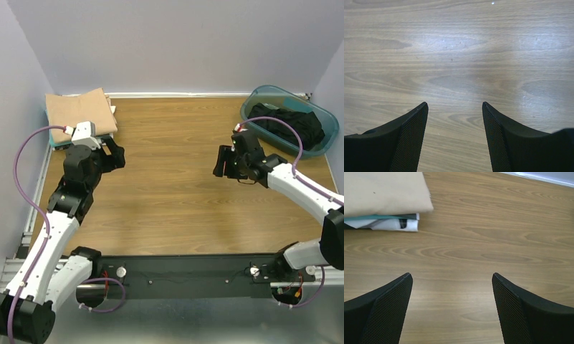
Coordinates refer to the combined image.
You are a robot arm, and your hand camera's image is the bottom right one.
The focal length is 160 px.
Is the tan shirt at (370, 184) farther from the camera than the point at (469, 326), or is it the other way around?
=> The point at (469, 326) is deeper.
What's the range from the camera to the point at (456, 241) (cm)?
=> Around 41.6cm.
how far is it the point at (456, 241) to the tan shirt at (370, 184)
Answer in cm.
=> roughly 22.1cm
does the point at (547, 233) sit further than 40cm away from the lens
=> yes
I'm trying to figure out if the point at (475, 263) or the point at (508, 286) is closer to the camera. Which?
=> That's the point at (508, 286).
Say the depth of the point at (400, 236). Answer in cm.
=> Roughly 38.4cm.
